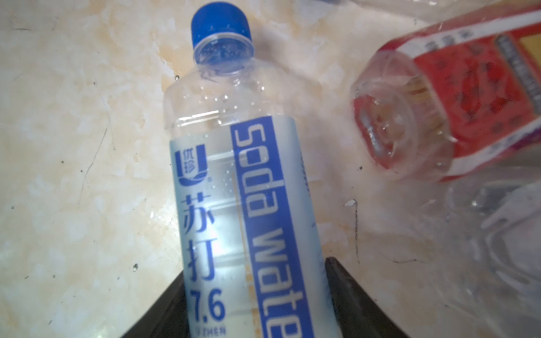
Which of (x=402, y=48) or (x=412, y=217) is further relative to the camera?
(x=412, y=217)

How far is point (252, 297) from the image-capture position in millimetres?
61

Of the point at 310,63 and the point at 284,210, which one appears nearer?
the point at 284,210

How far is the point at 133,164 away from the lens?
134mm

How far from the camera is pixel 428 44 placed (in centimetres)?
6.6

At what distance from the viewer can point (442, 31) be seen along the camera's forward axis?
68 millimetres

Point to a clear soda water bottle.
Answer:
[234,180]

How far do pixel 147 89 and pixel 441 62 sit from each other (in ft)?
0.541

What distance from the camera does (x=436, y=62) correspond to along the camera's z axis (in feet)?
0.213

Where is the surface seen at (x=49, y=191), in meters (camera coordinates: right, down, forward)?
(-0.155, 0.021, 0.138)

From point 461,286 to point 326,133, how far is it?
0.109m

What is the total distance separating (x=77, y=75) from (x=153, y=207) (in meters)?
0.117

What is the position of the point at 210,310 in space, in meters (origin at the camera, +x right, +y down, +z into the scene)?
(-0.017, 0.046, 0.063)

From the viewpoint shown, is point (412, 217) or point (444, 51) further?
point (412, 217)

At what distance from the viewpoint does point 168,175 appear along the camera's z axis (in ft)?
0.429

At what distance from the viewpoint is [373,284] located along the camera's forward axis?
0.110 m

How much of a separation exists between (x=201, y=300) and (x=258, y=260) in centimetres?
2.3

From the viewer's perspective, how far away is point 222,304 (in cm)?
6.2
